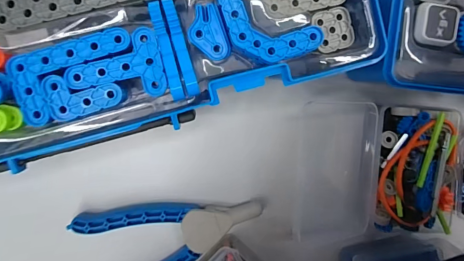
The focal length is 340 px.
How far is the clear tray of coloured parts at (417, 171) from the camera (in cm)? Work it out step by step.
Endpoints: (421, 110), (413, 231)
Real size ≈ 9.2 cm
Size in the image = sqrt((421 - 413)^2 + (231 - 110)^2) = 121 px
Depth = focal length * real size / size in the image = 340 * 9.2 / 121 = 25.9 cm
